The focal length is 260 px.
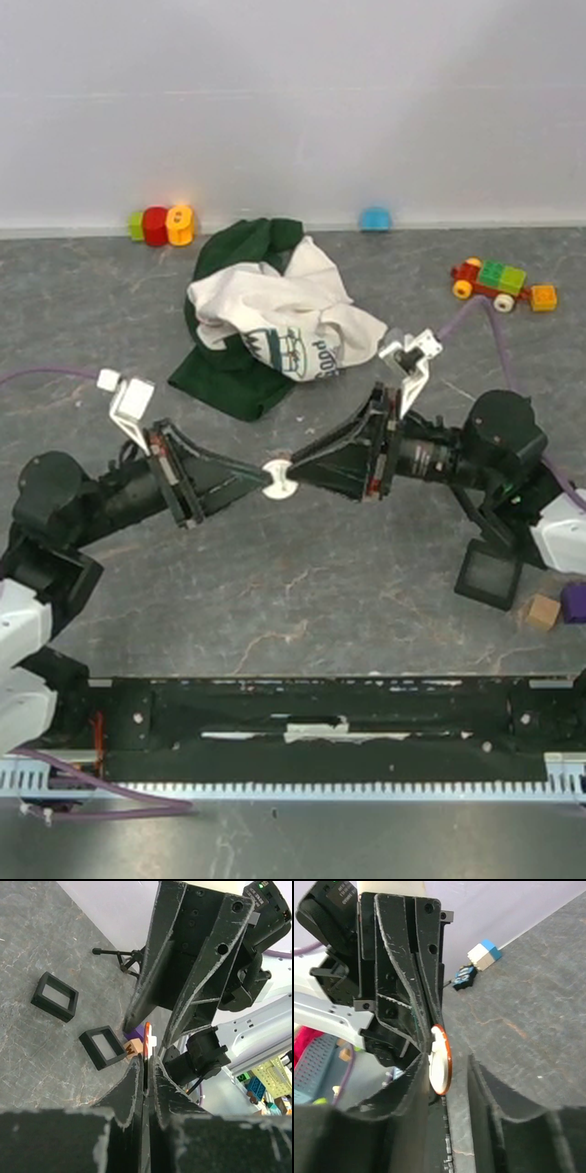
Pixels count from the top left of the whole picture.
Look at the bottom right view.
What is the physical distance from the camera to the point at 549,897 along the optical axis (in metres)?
0.64

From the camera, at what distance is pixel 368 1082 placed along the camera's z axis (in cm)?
64.1

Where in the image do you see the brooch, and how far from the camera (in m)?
(441, 1061), 0.153 m

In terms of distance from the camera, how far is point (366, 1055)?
2.393 feet

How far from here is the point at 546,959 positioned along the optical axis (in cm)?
50.9

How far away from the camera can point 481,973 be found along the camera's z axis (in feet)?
2.04

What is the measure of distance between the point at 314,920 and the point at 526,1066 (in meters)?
0.33

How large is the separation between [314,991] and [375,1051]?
139mm

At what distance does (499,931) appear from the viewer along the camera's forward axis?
0.69 meters

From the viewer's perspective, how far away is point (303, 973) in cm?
34.7

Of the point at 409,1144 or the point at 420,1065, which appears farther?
the point at 420,1065

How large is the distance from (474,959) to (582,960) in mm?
245

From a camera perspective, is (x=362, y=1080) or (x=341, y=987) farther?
(x=362, y=1080)

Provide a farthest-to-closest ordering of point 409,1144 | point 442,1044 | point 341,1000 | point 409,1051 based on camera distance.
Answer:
1. point 409,1051
2. point 341,1000
3. point 442,1044
4. point 409,1144

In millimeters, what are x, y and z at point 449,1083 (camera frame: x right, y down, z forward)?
(6, 32, 150)

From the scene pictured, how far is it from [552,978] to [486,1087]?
0.43 meters

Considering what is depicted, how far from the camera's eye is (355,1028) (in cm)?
44.2

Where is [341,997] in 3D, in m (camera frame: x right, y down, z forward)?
(-0.127, -0.038, 0.347)
